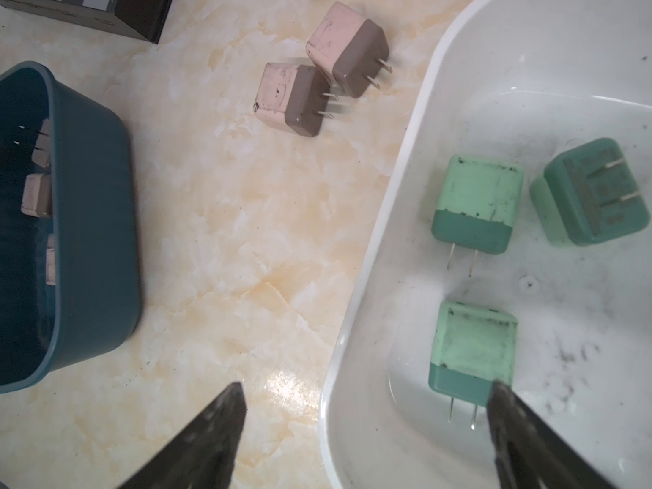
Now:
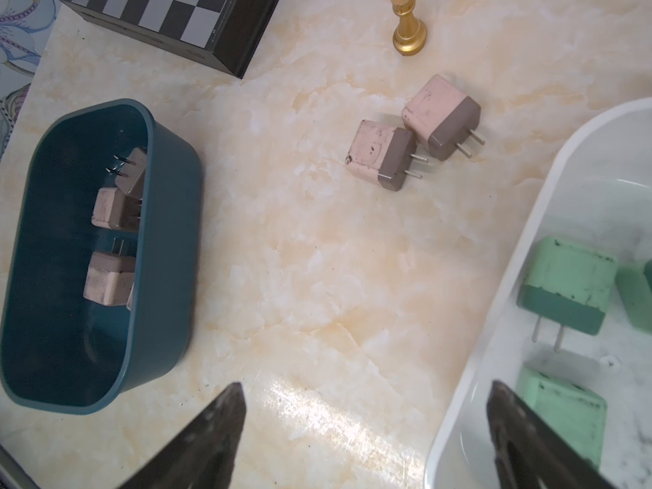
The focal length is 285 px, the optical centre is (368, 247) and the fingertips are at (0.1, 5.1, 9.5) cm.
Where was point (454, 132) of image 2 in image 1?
[357, 60]
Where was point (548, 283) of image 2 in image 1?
[453, 203]
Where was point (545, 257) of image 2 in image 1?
[450, 177]
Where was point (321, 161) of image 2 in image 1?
[240, 117]
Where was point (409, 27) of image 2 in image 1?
out of view
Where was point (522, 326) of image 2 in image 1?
[442, 258]
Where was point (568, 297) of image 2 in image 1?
[473, 215]
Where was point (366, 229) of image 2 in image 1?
[287, 182]
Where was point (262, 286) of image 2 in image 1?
[192, 256]
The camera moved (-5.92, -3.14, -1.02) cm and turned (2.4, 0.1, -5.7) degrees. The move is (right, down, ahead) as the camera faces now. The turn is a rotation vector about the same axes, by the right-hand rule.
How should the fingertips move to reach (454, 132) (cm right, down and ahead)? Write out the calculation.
Match in image 1: (357, 60)
Lens distortion: small
With the camera's turn undone = (357, 60) rotated by (-2.4, -0.1, 5.7) degrees = (374, 76)
Disparity in x = 374 - 454 = -80 px
Pixels from centre = 374 - 368 = 6 px
Depth = (focal length * move right - pixels from centre * move ahead) / disparity = (285 * (-5.92) - 6 * (-1.02)) / (-80) = (-1687.2 - (-6.12)) / (-80) = -1681.08 / (-80) = 21.0 cm
Right of the camera ≈ 6.4 cm
Down from the camera ≈ -7.9 cm
From the fingertips = (right, down, depth) - fingertips = (6.4, -7.9, 21.0) - (0.1, 5.1, 9.5) = (6.3, -13.0, 11.5) cm
Would the fingertips close on that exact spot? no
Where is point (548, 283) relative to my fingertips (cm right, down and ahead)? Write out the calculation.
Match in image 1: (453, 203)
Lens distortion: small
With the camera's turn undone = (453, 203) rotated by (-2.4, -0.1, 5.7) degrees = (455, 224)
Disparity in x = 455 - 548 = -93 px
Pixels from centre = 455 - 368 = 87 px
Depth = (focal length * move right - pixels from centre * move ahead) / disparity = (285 * (-5.92) - 87 * (-1.02)) / (-93) = (-1687.2 - (-88.74)) / (-93) = -1598.46 / (-93) = 17.2 cm
Right of the camera ≈ 10.9 cm
Down from the camera ≈ 2.0 cm
From the fingertips = (right, down, depth) - fingertips = (10.9, 2.0, 17.2) - (0.1, 5.1, 9.5) = (10.8, -3.1, 7.7) cm
Would the fingertips close on that exact spot? no
